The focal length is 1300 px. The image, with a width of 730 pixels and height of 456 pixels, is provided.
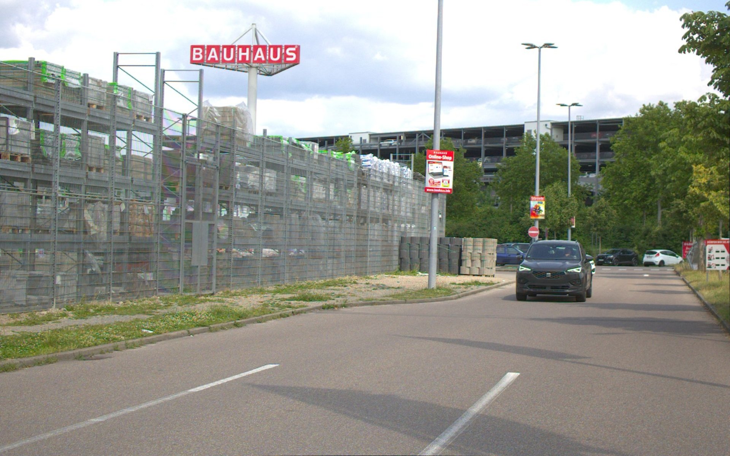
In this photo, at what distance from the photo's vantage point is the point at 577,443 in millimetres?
9982

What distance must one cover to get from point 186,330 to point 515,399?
9.03 meters

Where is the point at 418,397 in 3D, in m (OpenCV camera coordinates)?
(0.55, 1.68, 12.64)

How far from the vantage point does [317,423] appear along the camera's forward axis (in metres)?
10.8

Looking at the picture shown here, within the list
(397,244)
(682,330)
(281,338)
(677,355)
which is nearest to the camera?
(677,355)

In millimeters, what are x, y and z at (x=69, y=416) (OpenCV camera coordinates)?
(-2487, 1624, 11036)

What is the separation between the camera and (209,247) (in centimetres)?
3062

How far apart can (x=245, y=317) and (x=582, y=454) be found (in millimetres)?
14581

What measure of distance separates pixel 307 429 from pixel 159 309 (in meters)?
14.6

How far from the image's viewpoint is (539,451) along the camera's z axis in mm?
9685

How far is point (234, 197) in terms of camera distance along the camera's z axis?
32319 mm

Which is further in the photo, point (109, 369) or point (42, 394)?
point (109, 369)

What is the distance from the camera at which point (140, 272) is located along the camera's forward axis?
93.5ft

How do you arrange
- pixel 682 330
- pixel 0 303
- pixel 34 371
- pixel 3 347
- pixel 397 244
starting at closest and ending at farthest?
pixel 34 371 < pixel 3 347 < pixel 0 303 < pixel 682 330 < pixel 397 244

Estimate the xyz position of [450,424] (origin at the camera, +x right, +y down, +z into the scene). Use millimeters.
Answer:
(732, 1661, 10825)

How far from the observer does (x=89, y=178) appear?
83.6ft

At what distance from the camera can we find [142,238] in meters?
26.6

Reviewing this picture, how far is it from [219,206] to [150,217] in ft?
10.2

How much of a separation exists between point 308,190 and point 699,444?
3179 centimetres

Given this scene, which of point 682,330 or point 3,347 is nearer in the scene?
point 3,347

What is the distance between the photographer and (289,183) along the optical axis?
37.1 meters

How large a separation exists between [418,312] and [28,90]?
376 inches

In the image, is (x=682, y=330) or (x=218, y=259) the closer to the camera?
(x=682, y=330)
